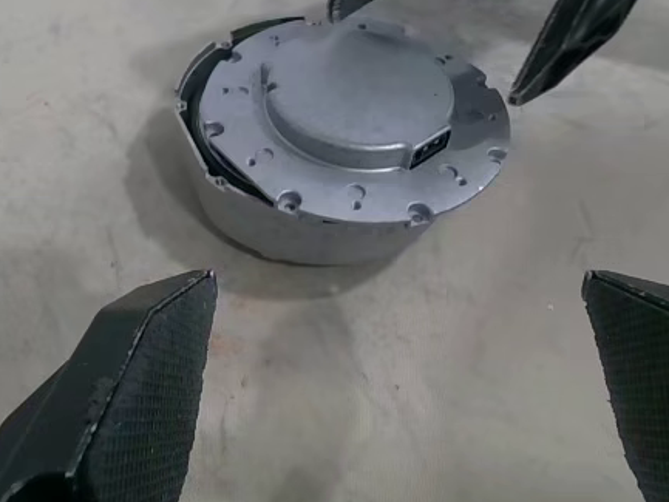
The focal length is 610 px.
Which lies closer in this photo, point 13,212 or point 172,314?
point 172,314

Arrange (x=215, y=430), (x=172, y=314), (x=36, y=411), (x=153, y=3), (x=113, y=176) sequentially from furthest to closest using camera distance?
(x=153, y=3), (x=113, y=176), (x=215, y=430), (x=172, y=314), (x=36, y=411)

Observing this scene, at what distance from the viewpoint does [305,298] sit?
0.576 ft

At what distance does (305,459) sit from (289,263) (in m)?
0.059

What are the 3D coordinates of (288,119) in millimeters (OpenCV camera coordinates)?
(-13, -37, 170)

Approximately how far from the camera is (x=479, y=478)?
14.9cm

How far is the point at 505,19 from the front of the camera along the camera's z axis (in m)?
0.259

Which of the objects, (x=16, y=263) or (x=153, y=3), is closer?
(x=16, y=263)

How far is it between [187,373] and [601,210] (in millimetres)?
161

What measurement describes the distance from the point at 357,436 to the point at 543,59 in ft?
0.363

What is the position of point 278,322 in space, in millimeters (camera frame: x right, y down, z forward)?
(-15, 20, 171)

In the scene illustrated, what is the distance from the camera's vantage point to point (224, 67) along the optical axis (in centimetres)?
18.9

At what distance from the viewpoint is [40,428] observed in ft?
0.204

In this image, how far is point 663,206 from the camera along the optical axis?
20.6 centimetres

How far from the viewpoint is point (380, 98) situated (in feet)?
0.584

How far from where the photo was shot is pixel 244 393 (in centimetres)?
15.7

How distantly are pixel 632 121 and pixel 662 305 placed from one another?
17.7cm
